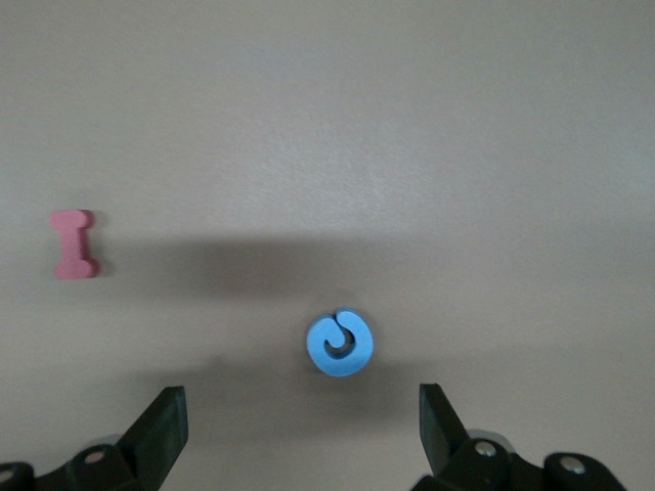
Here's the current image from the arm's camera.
(1) Seen from my wrist camera, is the small teal C-shaped letter above or below my line, and how far? Tell me briefly.
Solution: Move 1.3 centimeters up.
(2) Right or left: which way to slide the gripper toward the small teal C-shaped letter? Tell me briefly.
Solution: The answer is right.
